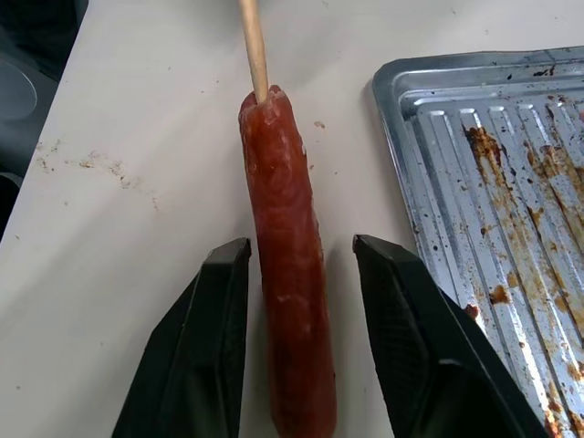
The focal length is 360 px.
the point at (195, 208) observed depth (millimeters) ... 131
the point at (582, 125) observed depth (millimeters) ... 140
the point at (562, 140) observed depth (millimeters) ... 138
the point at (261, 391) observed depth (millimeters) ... 105
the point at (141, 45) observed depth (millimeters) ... 158
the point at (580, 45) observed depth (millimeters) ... 161
